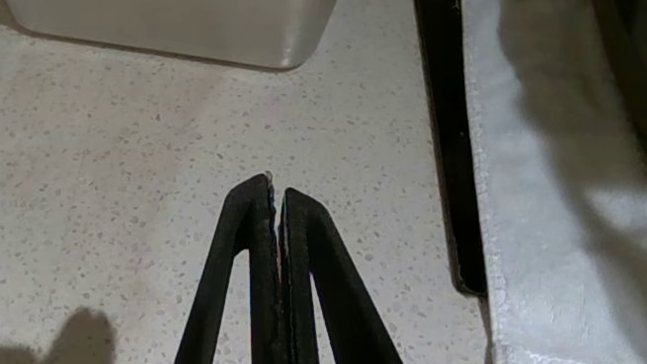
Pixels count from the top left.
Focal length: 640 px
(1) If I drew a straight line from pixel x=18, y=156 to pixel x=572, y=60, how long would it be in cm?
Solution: 36.0 centimetres
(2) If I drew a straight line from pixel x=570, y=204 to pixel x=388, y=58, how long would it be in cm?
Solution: 14.9 centimetres
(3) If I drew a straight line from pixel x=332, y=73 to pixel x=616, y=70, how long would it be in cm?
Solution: 17.6 centimetres
